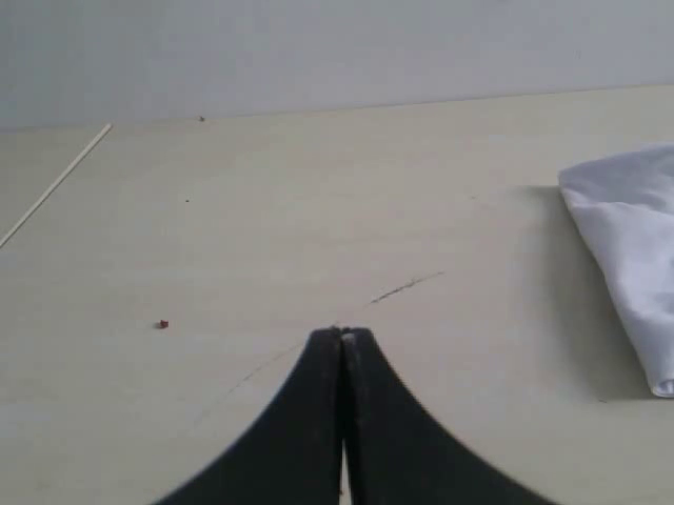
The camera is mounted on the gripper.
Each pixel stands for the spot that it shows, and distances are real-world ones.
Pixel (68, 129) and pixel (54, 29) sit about 13.1cm from each other.
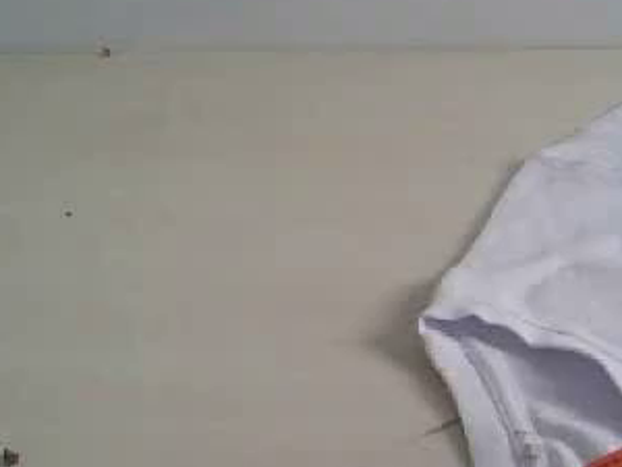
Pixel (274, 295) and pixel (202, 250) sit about 5.3cm from each other.
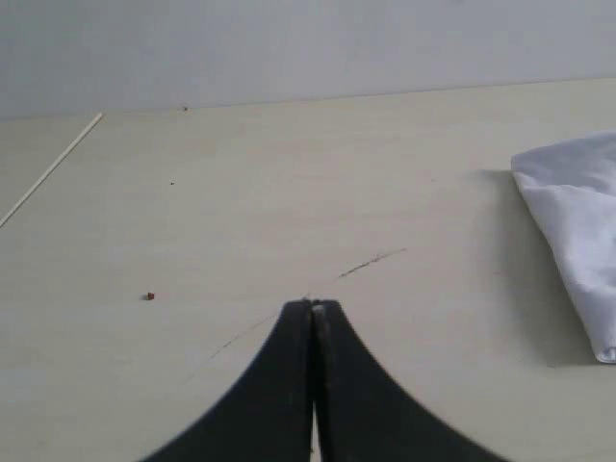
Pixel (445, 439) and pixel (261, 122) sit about 58.6cm from each other.
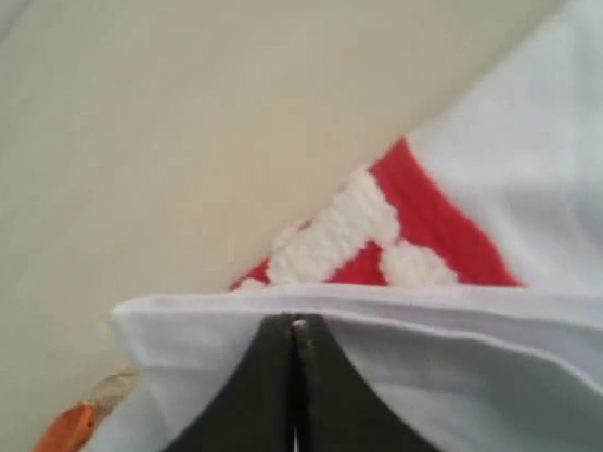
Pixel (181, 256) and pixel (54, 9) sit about 13.6cm from each other.
